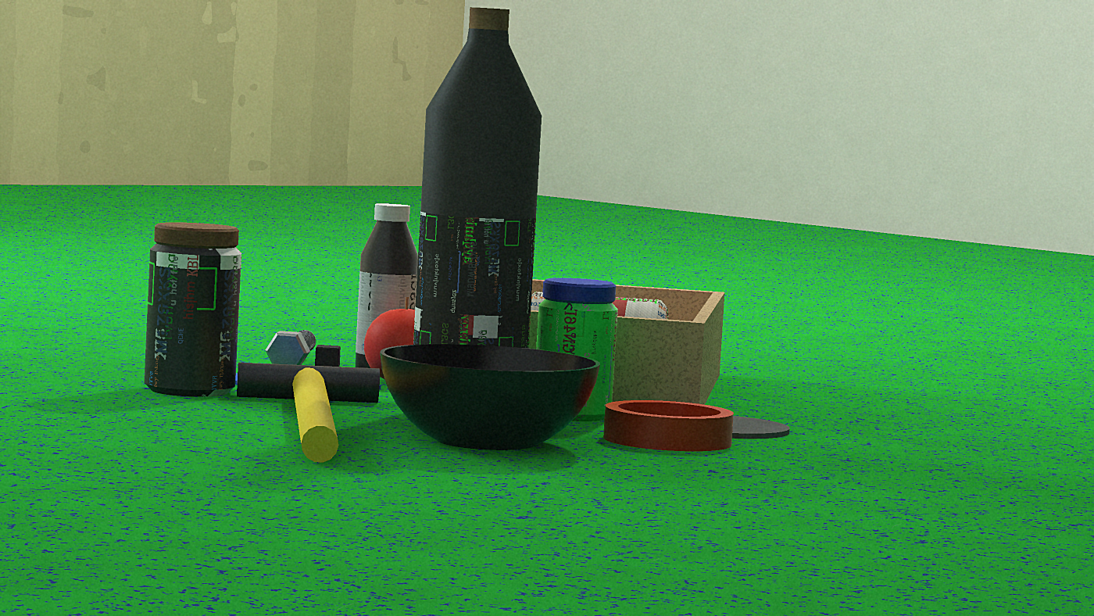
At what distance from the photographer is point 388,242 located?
7.762ft

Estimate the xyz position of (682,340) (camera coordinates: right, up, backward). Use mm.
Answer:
(107, -26, -2205)

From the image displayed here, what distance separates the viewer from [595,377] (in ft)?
6.49

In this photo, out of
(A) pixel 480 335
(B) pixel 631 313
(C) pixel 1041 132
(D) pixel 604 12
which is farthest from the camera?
(D) pixel 604 12

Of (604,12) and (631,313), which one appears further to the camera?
(604,12)

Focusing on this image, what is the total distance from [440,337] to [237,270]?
18.3 centimetres

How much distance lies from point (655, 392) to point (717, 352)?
0.24 metres

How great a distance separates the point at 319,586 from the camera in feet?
4.76

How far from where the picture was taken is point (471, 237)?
2.08 meters

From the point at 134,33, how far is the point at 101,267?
1680 millimetres

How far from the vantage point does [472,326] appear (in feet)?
6.85

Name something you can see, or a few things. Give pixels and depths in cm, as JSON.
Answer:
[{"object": "hammer", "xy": [310, 396], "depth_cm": 200.4}, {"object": "bottle", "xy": [479, 196], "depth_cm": 207.9}]

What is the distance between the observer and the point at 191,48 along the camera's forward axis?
493.2cm

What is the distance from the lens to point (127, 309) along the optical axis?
2781 millimetres

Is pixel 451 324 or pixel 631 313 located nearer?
pixel 451 324

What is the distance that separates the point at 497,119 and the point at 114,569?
69.7 centimetres

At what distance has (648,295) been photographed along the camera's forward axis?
249.6 cm

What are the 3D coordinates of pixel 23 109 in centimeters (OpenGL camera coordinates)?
(-87.9, 33.3, -468.3)
